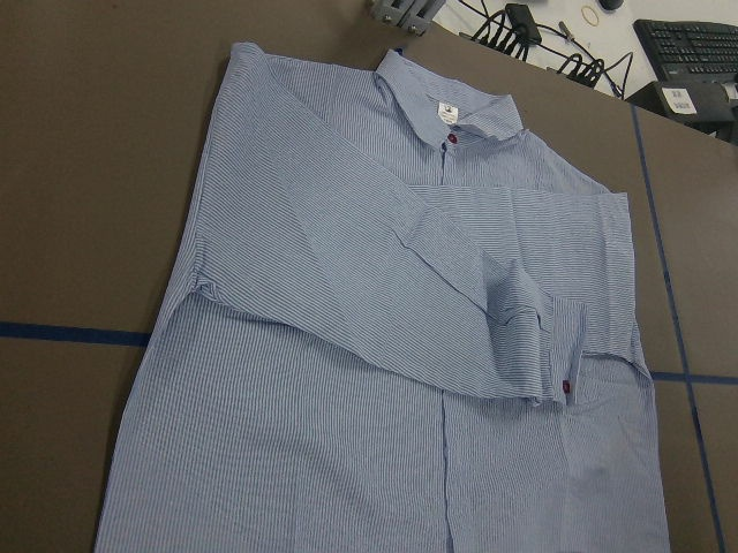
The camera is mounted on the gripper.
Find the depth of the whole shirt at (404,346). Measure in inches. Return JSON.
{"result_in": 18.9}

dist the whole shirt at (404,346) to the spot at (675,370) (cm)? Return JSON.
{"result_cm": 38.4}

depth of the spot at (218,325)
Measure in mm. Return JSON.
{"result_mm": 411}

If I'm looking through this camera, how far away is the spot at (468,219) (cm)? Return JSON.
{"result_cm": 56.4}

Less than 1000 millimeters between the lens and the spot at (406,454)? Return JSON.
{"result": true}

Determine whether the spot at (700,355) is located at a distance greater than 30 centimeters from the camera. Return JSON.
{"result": true}

